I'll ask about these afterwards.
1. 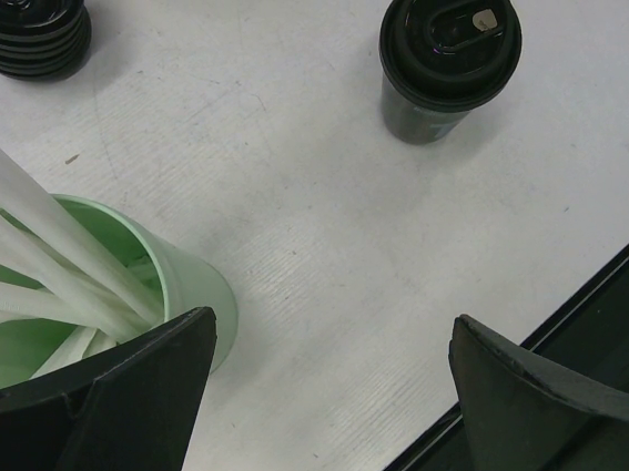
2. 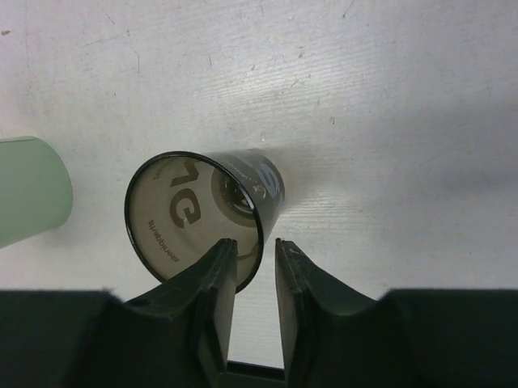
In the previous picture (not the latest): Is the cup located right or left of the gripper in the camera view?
Right.
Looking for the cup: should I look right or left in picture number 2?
Left.
